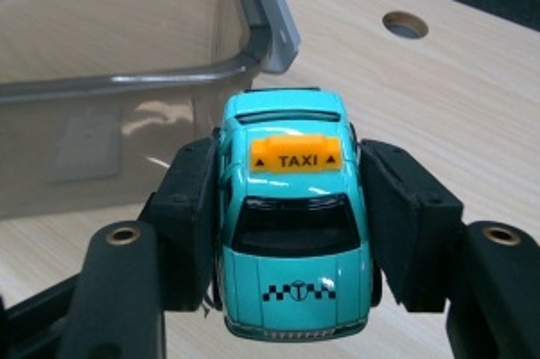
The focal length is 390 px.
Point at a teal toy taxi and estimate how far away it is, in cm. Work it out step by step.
Position in the image: (293, 216)
Edges: (219, 215), (365, 215)
Span in pixels = 365 - 219 = 146 px
Actual span ≈ 3.1 cm
Depth = focal length · actual span / span in pixels = 390 · 3.1 / 146 = 8.3 cm
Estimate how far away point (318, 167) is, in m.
0.084
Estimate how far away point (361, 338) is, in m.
0.227
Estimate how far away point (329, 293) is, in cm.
8.0
